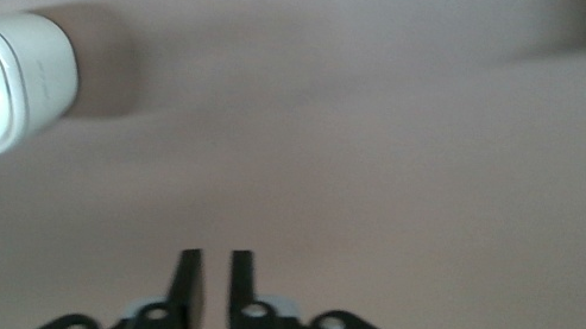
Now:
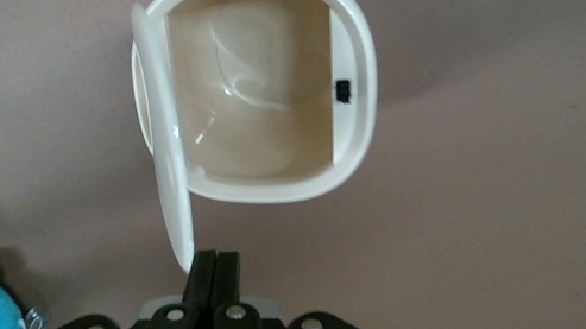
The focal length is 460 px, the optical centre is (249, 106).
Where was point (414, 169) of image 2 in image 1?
[118, 168]
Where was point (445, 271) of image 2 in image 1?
[135, 245]
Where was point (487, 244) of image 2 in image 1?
[162, 230]
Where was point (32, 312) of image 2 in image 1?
out of view
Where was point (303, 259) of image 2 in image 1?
[42, 219]
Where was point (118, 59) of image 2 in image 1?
out of view
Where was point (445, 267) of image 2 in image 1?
[135, 242]
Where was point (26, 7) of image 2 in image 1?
out of view
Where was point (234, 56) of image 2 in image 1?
out of view
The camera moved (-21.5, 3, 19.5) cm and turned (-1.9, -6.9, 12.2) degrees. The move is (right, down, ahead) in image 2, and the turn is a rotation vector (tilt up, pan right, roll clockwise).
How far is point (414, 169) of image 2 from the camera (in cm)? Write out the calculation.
Same point in image 1: (118, 168)
Lens distortion: small
Without the rotation = (118, 168) rotated by (1.9, 6.9, -12.2) degrees = (190, 171)
Shift in x = 190 - 414 = -224 px
Pixels from centre = 190 - 249 = -59 px
Depth = (focal length * move right - pixels from centre * move ahead) / shift = (460 * (-21.5) - (-59) * 19.5) / (-224) = (-9890 - (-1150.5)) / (-224) = -8739.5 / (-224) = 39.0 cm
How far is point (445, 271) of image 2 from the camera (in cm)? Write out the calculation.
Same point in image 1: (135, 245)
Lens distortion: small
Without the rotation = (135, 245) rotated by (1.9, 6.9, -12.2) degrees = (222, 241)
Shift in x = 222 - 445 = -223 px
Pixels from centre = 222 - 249 = -27 px
Depth = (focal length * move right - pixels from centre * move ahead) / shift = (460 * (-21.5) - (-27) * 19.5) / (-223) = (-9890 - (-526.5)) / (-223) = -9363.5 / (-223) = 42.0 cm
